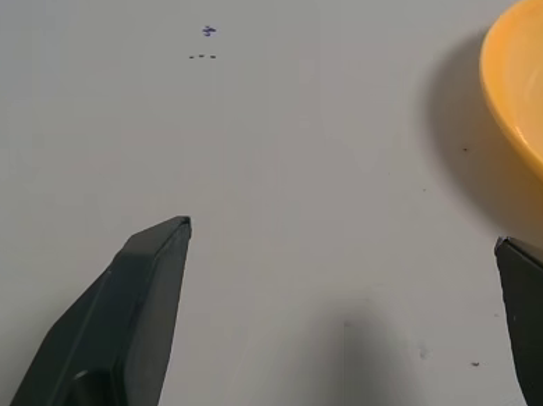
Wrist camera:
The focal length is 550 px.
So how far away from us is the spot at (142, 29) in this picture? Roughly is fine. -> In this image, the depth of the spot at (142, 29) is roughly 29 cm.
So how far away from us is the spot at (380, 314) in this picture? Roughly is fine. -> In this image, the depth of the spot at (380, 314) is roughly 16 cm.
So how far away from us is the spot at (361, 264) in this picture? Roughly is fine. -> In this image, the depth of the spot at (361, 264) is roughly 17 cm.
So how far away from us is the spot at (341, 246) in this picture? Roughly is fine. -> In this image, the depth of the spot at (341, 246) is roughly 18 cm.
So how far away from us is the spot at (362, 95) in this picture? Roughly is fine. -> In this image, the depth of the spot at (362, 95) is roughly 23 cm.
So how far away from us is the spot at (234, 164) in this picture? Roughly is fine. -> In this image, the depth of the spot at (234, 164) is roughly 21 cm.
